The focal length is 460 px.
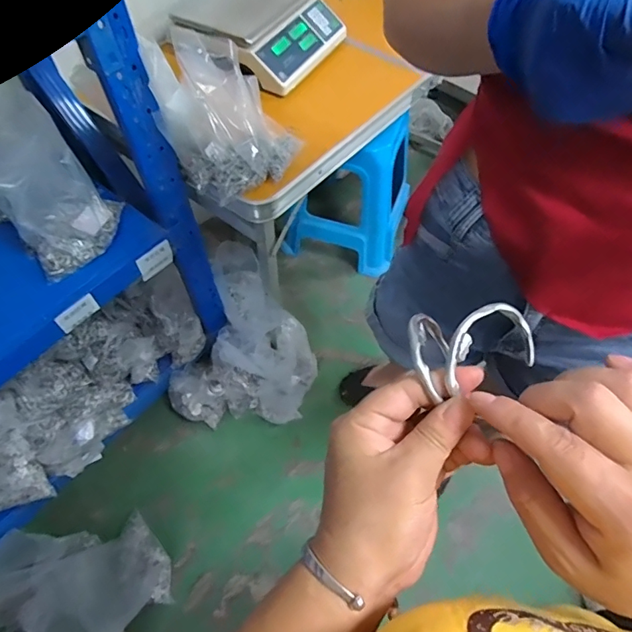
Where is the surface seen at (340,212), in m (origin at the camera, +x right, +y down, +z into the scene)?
(0.094, -0.403, 1.785)

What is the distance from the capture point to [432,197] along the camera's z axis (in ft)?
1.745

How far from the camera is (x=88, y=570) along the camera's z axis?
1.066m

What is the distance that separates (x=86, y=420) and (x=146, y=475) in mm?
250

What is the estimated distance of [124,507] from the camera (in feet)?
4.029

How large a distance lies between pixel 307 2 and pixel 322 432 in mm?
1101

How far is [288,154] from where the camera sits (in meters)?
0.903

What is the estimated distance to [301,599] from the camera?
0.217 metres

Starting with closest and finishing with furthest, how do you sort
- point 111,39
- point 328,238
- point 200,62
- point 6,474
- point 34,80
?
point 111,39 → point 200,62 → point 34,80 → point 6,474 → point 328,238

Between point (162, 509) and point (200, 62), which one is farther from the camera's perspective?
point (162, 509)

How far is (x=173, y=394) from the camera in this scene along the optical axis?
4.296 feet

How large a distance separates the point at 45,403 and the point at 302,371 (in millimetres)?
653

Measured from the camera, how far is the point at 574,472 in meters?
0.194

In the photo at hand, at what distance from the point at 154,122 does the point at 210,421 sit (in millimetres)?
813

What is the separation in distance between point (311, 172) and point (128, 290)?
59.6 centimetres

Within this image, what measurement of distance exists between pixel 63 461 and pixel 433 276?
3.398 ft

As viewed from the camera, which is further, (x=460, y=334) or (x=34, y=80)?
(x=34, y=80)

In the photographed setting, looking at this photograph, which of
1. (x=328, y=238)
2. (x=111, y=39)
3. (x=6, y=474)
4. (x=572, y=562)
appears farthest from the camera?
(x=328, y=238)

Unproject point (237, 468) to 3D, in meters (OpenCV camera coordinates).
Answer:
(-0.218, 0.425, 1.277)

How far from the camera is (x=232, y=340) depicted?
123.8cm

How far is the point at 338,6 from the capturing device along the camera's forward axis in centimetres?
133.5

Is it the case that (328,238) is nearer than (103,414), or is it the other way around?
(103,414)

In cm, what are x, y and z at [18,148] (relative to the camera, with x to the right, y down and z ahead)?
(-48.6, -27.5, 75.1)
